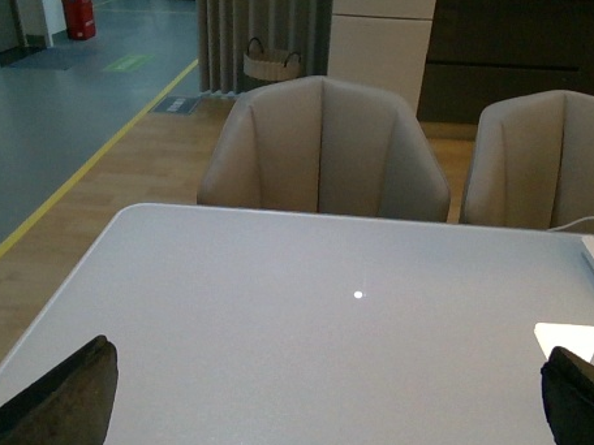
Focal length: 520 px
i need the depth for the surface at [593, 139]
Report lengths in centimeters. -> 91.8 cm
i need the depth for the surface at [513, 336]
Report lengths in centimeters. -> 62.4 cm
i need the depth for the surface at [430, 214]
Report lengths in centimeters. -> 90.0 cm
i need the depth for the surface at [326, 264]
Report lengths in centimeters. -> 75.6 cm
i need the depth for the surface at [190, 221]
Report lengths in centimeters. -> 85.7 cm
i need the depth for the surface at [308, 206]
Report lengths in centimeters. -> 96.8 cm
